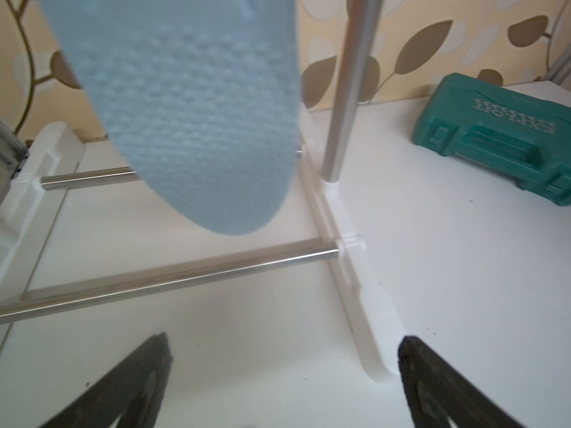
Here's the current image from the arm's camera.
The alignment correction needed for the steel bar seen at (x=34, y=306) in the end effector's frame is 24.3 centimetres to the left and 9.2 centimetres down.
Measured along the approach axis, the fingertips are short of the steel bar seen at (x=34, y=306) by 10.5 centimetres.
